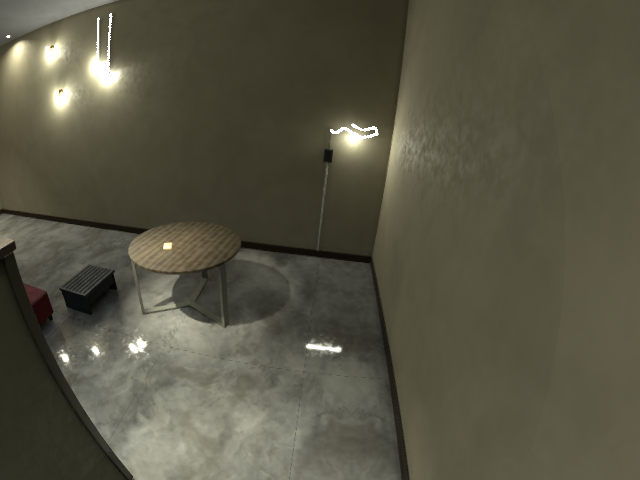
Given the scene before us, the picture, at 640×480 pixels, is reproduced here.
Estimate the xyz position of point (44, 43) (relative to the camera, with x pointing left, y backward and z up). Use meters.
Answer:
(3.484, -2.262, 2.485)

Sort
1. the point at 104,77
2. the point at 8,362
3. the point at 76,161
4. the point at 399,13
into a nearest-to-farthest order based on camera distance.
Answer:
the point at 8,362, the point at 399,13, the point at 104,77, the point at 76,161

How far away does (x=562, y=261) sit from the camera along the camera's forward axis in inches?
20.62

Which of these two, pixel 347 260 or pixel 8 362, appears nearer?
pixel 8 362

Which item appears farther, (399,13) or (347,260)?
(347,260)

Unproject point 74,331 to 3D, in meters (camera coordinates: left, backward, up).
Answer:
(1.745, -1.670, -0.650)

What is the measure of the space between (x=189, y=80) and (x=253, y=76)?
2.126 ft

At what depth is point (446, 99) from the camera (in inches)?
51.95

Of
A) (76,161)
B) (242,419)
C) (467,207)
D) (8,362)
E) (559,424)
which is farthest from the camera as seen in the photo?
(76,161)

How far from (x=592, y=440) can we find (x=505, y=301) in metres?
0.460

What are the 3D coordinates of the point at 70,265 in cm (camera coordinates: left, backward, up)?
(246.7, -239.0, -25.2)

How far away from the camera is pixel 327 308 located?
94.33 inches

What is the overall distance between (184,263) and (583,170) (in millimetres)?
1891

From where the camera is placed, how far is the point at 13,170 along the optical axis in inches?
116.47

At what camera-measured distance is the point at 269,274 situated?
2.773 metres

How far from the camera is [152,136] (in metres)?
2.767

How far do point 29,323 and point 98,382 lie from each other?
1.176 metres

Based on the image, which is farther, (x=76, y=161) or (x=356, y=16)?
(x=76, y=161)

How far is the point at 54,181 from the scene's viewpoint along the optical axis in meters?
3.006

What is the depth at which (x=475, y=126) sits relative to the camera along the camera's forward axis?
1.008 meters

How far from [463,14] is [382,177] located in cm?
183.6

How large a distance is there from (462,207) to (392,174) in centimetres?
150.7

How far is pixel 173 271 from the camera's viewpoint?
165.8cm
